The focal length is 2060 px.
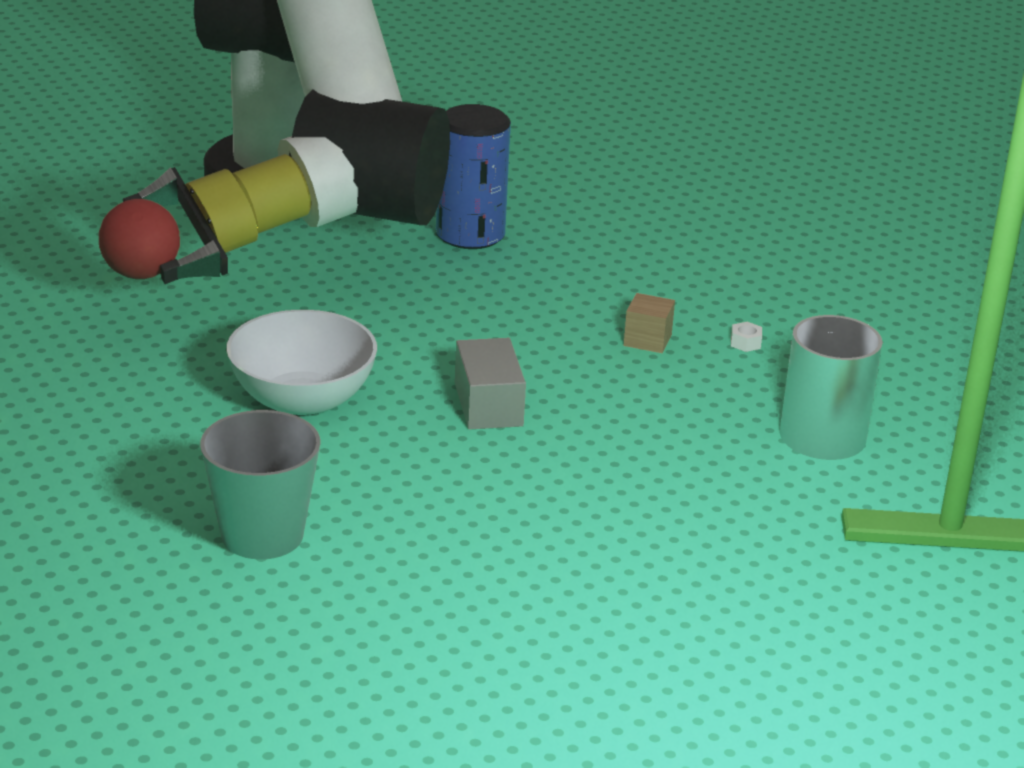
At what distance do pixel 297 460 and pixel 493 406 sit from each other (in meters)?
0.199

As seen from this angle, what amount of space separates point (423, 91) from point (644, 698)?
40.01 inches

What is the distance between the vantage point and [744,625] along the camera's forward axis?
1.456 meters

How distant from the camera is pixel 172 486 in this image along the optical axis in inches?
61.83

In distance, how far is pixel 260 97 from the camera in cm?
192.2

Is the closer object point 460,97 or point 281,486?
point 281,486

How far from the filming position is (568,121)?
2.181 metres

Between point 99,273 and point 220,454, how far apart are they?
40.9 centimetres

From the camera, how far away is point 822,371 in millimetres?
1604

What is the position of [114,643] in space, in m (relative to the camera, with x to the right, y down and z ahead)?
(-0.272, 0.178, 1.407)

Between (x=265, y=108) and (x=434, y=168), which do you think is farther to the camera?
(x=265, y=108)

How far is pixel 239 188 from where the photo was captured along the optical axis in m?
1.727

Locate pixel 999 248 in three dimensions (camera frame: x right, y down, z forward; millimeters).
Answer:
(338, -94, 1423)

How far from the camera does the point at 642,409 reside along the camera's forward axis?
169.6 centimetres

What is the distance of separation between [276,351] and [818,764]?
61.0cm

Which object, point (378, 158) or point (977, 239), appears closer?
point (378, 158)

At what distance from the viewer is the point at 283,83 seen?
1.916 m
